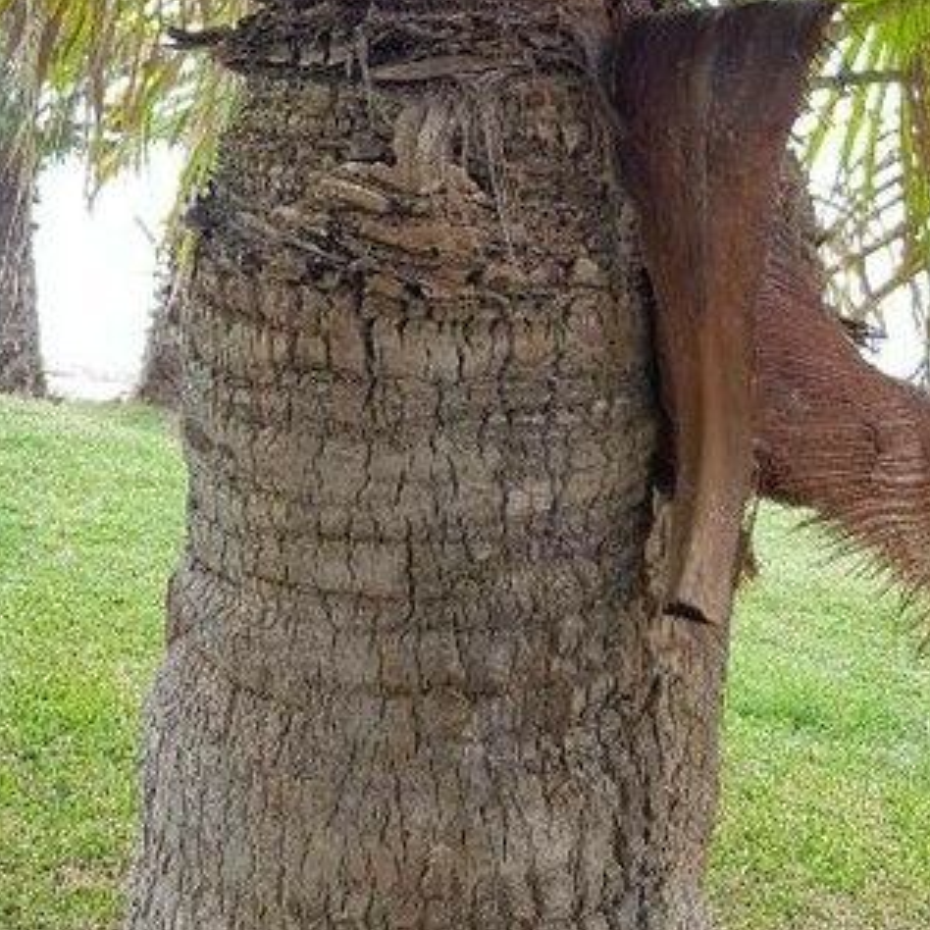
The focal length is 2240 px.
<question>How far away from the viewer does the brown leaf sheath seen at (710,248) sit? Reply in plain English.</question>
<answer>The depth is 1.5 m.</answer>
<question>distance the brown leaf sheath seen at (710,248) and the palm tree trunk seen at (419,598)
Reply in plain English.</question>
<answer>approx 0.3 m</answer>
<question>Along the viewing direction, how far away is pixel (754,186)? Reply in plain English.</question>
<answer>Roughly 1.5 m from the viewpoint.</answer>
